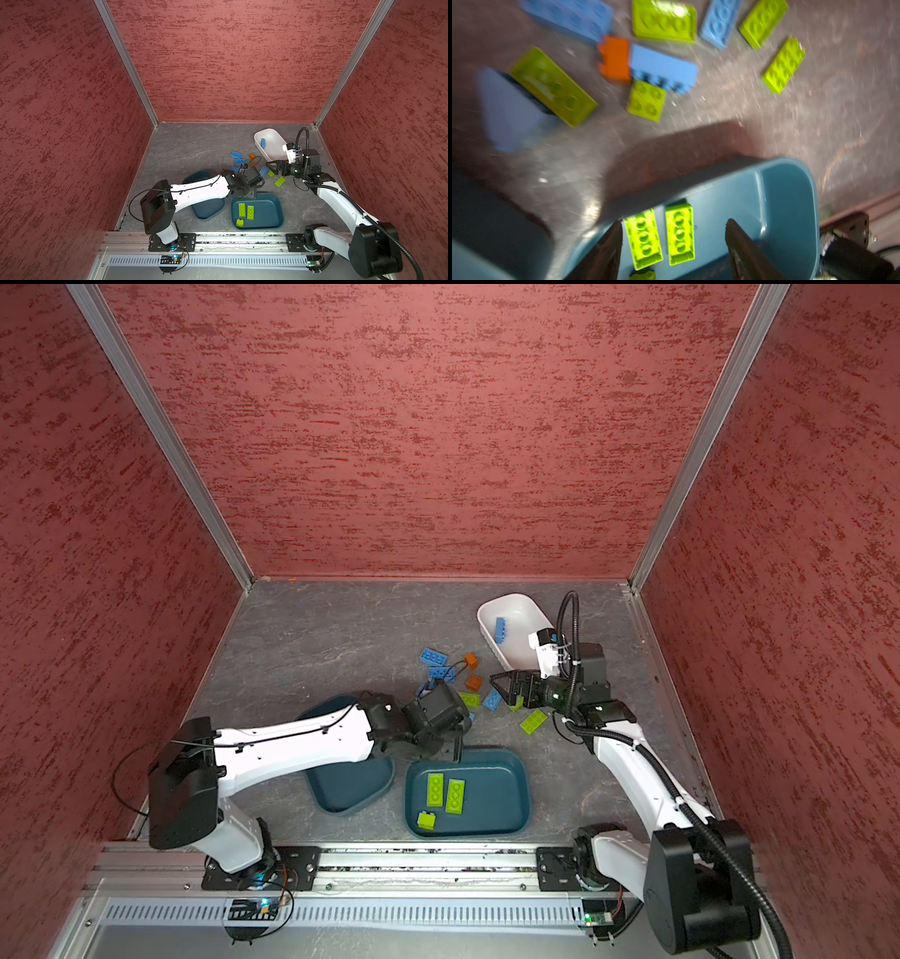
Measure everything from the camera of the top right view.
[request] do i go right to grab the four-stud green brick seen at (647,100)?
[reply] No.
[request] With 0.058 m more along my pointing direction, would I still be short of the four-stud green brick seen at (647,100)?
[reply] Yes.
